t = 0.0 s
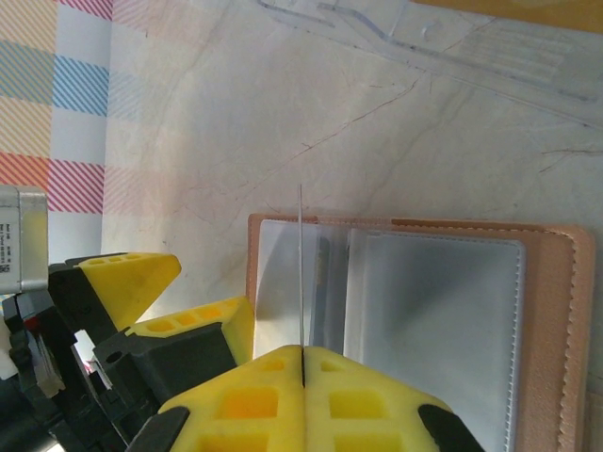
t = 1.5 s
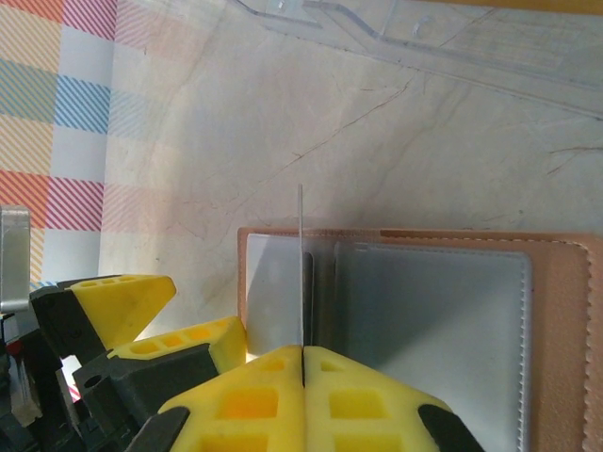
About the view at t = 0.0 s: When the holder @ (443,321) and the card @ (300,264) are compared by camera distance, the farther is the card.
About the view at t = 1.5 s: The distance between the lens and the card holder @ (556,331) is 0.09 m.
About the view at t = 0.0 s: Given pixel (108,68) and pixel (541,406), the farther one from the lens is pixel (108,68).
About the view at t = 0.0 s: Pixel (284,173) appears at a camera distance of 0.20 m.
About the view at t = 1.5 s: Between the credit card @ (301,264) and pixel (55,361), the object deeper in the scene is pixel (55,361).
